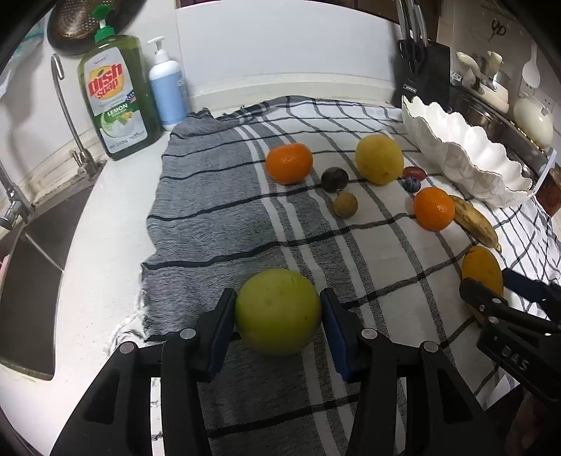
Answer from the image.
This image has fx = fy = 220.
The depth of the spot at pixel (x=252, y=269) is 16.0 centimetres.
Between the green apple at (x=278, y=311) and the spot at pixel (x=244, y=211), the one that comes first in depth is the green apple at (x=278, y=311).
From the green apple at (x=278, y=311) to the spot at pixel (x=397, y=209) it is 17.5 centimetres.
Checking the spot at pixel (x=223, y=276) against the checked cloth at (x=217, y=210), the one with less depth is the spot at pixel (x=223, y=276).
